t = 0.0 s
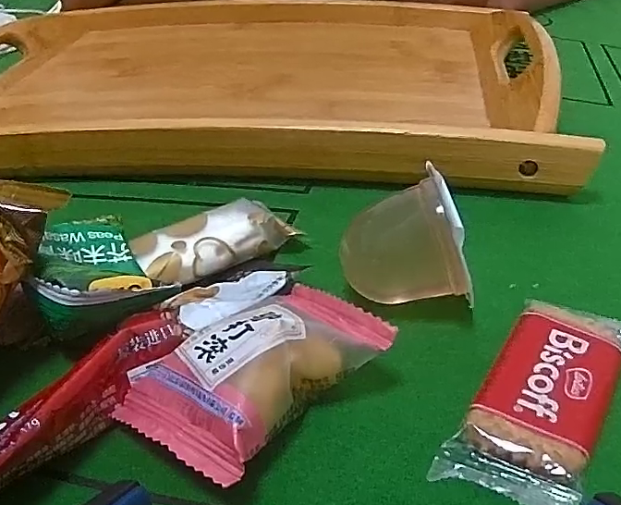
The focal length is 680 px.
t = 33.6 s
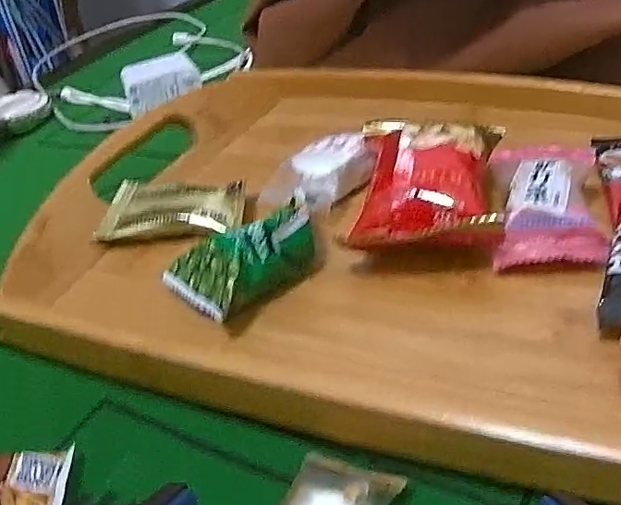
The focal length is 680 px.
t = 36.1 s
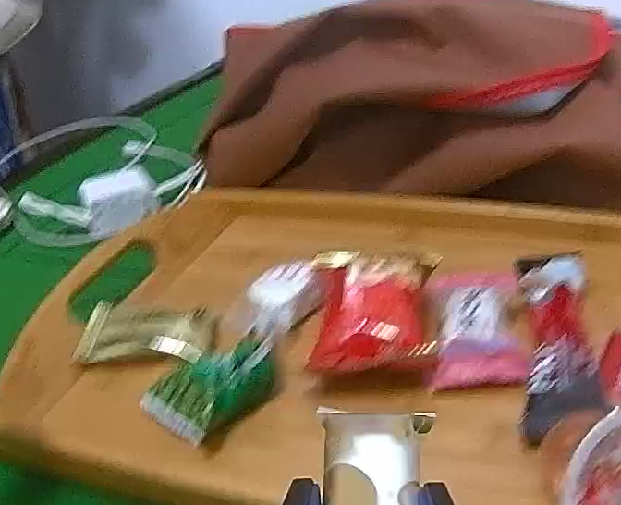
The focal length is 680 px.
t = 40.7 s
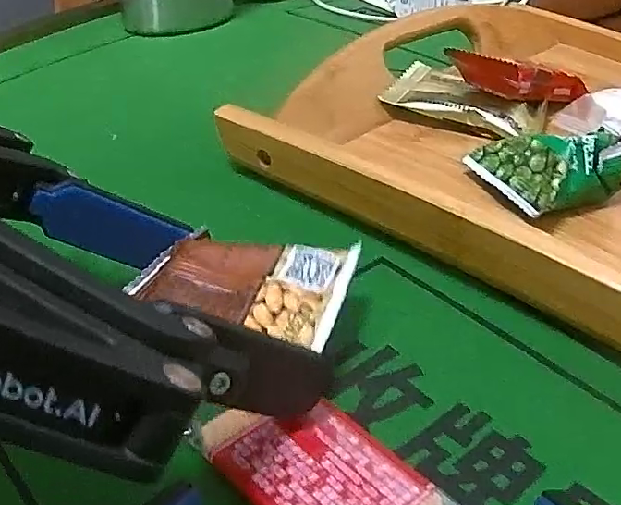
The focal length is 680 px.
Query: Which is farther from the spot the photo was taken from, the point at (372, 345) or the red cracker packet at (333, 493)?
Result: The point at (372, 345).
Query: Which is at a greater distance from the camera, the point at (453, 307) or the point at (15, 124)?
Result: The point at (15, 124).
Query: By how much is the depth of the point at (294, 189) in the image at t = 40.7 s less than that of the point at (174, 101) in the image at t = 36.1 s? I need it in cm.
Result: 58.7 cm.
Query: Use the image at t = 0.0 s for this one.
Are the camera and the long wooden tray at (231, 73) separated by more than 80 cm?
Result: No.
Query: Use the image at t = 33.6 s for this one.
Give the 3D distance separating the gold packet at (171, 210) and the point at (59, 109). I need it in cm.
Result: ~31.8 cm.
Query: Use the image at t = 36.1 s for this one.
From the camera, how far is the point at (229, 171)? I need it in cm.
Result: ~49.4 cm.
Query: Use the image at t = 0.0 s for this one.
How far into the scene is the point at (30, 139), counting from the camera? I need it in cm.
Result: ~30.3 cm.
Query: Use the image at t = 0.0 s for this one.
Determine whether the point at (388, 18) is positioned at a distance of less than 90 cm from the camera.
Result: Yes.
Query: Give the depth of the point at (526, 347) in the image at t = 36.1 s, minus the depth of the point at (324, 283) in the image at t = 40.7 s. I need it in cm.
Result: 9.6 cm.
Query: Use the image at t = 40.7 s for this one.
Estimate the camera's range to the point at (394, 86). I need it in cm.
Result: ~32.5 cm.
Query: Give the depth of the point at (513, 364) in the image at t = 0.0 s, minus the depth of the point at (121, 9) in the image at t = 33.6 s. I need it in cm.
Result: -103.5 cm.
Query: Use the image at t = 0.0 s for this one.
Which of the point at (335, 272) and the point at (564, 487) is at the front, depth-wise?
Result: The point at (564, 487).
